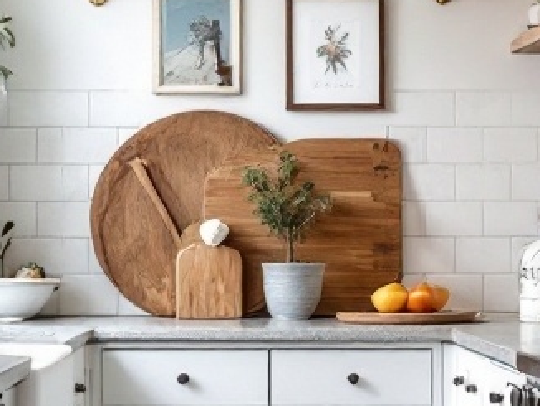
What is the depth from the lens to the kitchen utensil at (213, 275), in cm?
467.6
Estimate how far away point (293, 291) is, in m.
4.574
